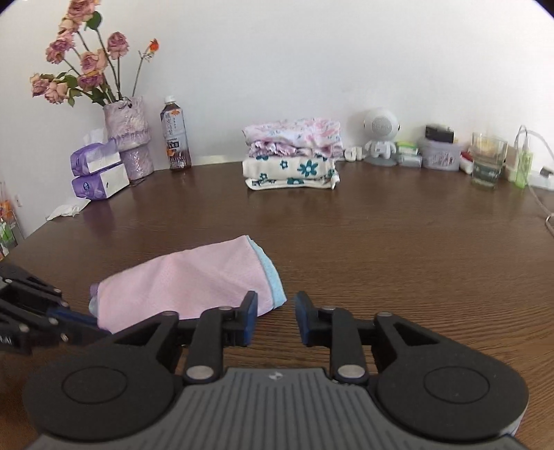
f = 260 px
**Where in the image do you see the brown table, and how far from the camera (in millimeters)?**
<381, 242>, 285 mm

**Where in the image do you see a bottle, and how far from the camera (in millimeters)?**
<175, 138>, 620 mm

